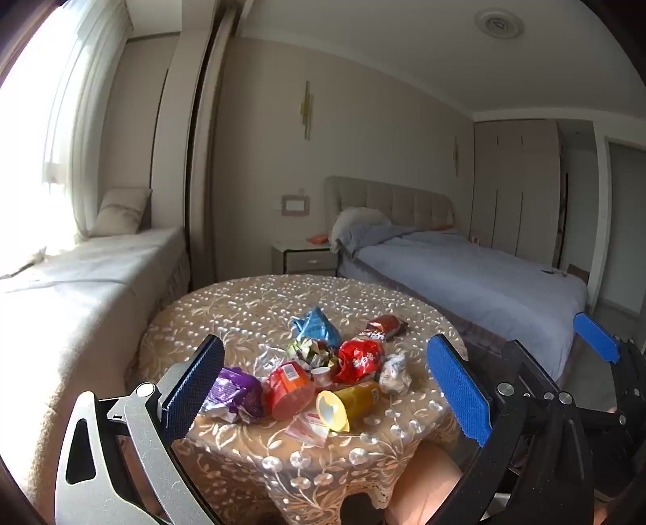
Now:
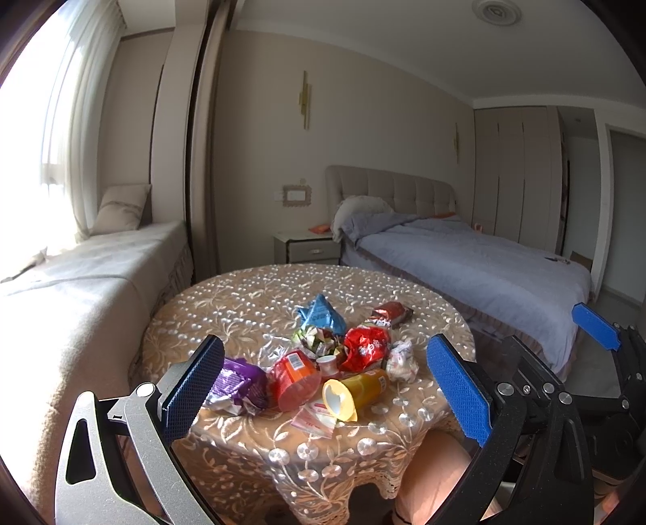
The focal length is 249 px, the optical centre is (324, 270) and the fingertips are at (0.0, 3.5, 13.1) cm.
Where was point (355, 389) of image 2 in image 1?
[348, 401]
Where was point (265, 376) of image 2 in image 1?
[260, 385]
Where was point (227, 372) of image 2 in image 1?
[223, 380]
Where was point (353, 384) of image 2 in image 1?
[346, 395]
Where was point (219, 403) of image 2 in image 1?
[215, 411]
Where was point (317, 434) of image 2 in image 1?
[310, 443]
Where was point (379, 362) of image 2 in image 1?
[372, 375]
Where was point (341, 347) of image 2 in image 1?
[335, 359]
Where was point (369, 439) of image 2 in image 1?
[361, 449]
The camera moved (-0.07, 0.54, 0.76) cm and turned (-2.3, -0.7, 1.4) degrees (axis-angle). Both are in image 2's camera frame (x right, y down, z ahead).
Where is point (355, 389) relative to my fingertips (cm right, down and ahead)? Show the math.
Match in image 1: (348, 401)
Lens distortion: too large to triangulate
Depth ≈ 27.6 cm
Right of the camera ≈ 3.9 cm
Down from the camera ≈ 14.5 cm
Offset = (right, down, depth) − fingertips = (3.9, 14.5, 27.6) − (0.0, 3.5, 13.1) = (3.9, 11.0, 14.5) cm
Between the fingers? no
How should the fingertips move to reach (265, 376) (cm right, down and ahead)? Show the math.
Match in image 1: (260, 385)
Lens distortion: too large to triangulate
Depth ≈ 28.9 cm
Right of the camera ≈ -7.4 cm
Down from the camera ≈ 13.4 cm
Offset = (right, down, depth) − fingertips = (-7.4, 13.4, 28.9) − (0.0, 3.5, 13.1) = (-7.4, 9.9, 15.8) cm
Between the fingers? no
